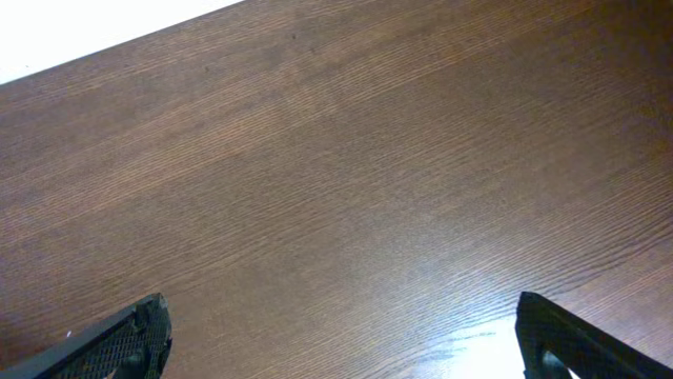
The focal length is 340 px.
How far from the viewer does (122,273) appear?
0.319 meters

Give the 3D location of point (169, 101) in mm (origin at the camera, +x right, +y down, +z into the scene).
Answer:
(-165, -87, 342)

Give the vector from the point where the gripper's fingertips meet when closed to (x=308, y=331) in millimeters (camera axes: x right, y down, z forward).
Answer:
(-24, 103, 234)

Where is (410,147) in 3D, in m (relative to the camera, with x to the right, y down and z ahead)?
(0.081, -0.042, 0.360)

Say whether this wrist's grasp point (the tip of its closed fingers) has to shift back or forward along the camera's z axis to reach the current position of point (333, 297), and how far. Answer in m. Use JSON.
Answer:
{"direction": "forward", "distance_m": 0.240}

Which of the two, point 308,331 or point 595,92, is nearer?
point 308,331

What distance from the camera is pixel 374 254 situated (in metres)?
0.343

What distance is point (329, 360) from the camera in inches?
12.89

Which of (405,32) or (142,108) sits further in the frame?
(405,32)

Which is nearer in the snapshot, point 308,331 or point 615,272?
point 308,331

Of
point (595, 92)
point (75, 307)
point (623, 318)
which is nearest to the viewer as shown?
point (75, 307)

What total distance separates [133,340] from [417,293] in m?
0.303

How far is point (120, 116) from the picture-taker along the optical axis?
0.336 meters

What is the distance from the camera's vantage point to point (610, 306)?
360mm

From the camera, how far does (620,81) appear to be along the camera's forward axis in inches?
15.51

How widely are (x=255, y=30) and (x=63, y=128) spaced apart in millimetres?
213

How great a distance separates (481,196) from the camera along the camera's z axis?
361mm

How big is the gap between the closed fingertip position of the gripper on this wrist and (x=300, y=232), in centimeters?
24.6

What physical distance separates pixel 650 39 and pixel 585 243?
0.263 metres

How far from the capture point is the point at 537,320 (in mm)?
84

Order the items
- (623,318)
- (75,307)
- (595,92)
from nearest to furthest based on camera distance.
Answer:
(75,307) < (623,318) < (595,92)

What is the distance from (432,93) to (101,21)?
13.26 inches

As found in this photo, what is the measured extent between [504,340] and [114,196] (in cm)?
41.3

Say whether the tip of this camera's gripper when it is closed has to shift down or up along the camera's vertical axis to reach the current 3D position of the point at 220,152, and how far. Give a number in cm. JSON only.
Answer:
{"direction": "up", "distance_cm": 7.1}

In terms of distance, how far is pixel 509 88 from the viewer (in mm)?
379

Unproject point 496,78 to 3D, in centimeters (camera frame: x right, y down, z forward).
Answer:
(18.3, -12.3, 37.9)

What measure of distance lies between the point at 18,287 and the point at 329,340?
0.952 feet
